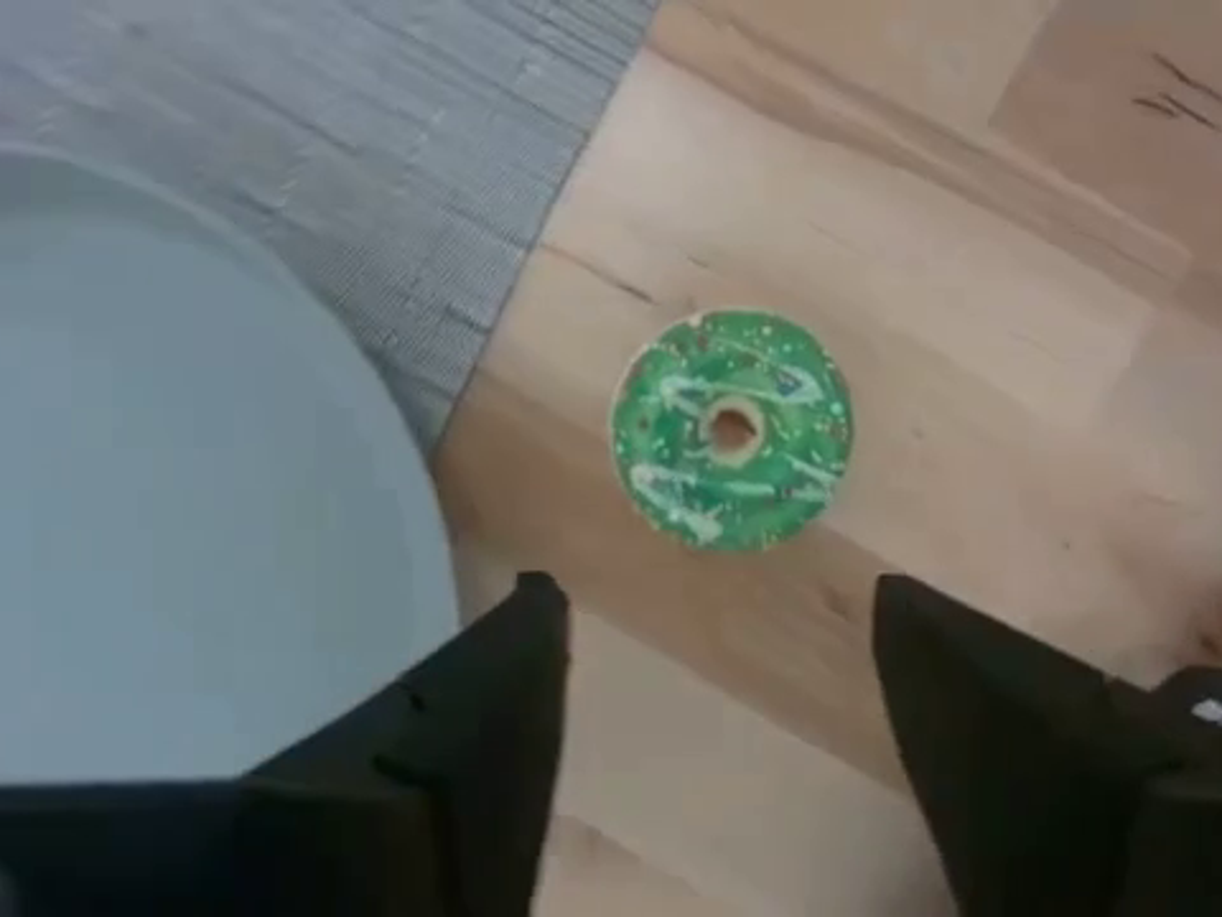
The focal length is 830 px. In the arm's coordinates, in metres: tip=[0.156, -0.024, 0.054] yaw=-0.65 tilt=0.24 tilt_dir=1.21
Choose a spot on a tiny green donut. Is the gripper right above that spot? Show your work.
Tiny green donut: pixel (729, 421)
Spot straight below the gripper: (718, 524)
Gap right in the picture ≈ 0.002 m
Gap up in the picture ≈ 0.020 m
Picture right, in the arm's axes = (cos(yaw), sin(yaw)) = (cos(-0.65), sin(-0.65)) = (0.796, -0.605)
Picture up, in the arm's axes = (-sin(yaw), cos(yaw)) = (0.605, 0.796)
Move = gap right * picture right + gap up * picture up = 0.002 * (0.796, -0.605) + 0.020 * (0.605, 0.796) = (0.014, 0.015) m
New position = tip + move = (0.156, -0.024) + (0.014, 0.015) = (0.170, -0.009) m
Length of the move = sqrt(0.014^2 + 0.015^2) = 0.021 m
Lined up (within 0.02 m)? 0.021 >= 0.02, so no
